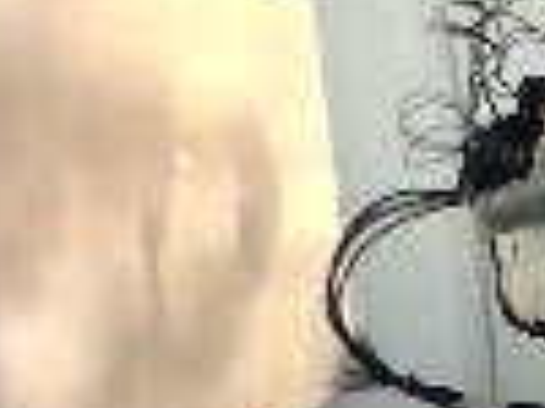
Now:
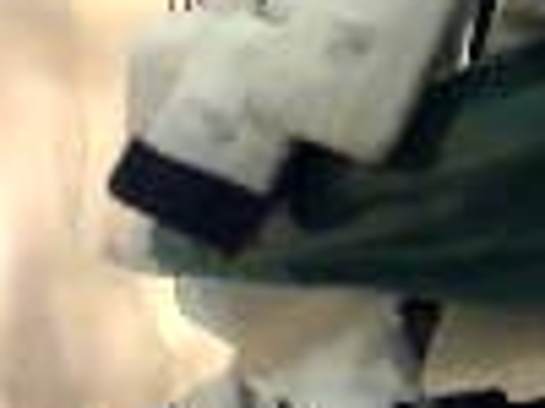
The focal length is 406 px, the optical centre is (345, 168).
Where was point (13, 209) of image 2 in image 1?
[70, 291]
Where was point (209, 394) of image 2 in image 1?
out of view
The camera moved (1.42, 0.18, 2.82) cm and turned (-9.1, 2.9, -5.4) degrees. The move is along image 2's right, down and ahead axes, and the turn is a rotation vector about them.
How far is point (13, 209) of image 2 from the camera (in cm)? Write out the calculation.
In image 1: (70, 291)
Lens distortion: too large to triangulate
Depth ≈ 30.9 cm
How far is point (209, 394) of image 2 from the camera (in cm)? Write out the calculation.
In image 1: out of view, so can't triangulate
Depth ≈ 138.7 cm
